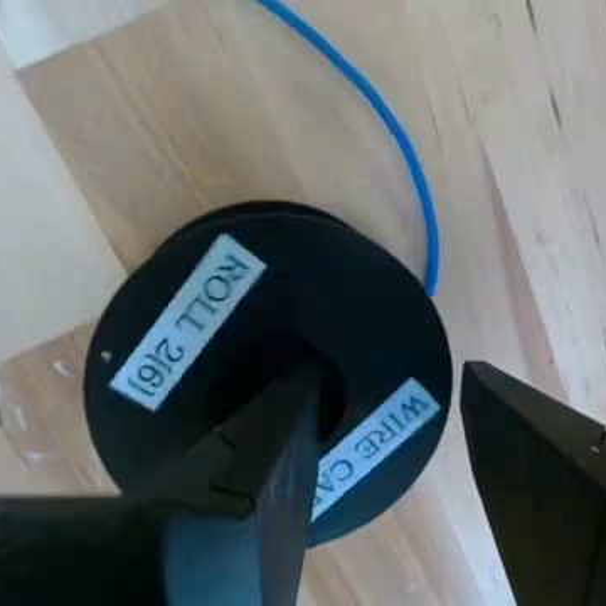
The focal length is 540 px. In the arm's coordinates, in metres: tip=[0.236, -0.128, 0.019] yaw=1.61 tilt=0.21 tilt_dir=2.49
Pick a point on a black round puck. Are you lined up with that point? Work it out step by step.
Black round puck: at (261, 361)
Where the gripper would land: (394, 389)
Error right in the image ≈ -0.027 m
Error up in the image ≈ 0.009 m
Image right, in the arm's axes = (cos(yaw), sin(yaw)) = (cos(1.61), sin(1.61)) = (-0.039, 0.999)
Image up, in the arm's axes = (-sin(yaw), cos(yaw)) = (-0.999, -0.039)
Move = error right × image right + error up × image up = -0.027 × (-0.039, 0.999) + 0.009 × (-0.999, -0.039) = (-0.008, -0.027) m
Target = tip + move = (0.236, -0.128) + (-0.008, -0.027) = (0.228, -0.155) m
Length of the move = √((-0.008)² + (-0.027)²) = 0.028 m
Lined up (within 0.02 m)? 0.028 ≥ 0.02, so no
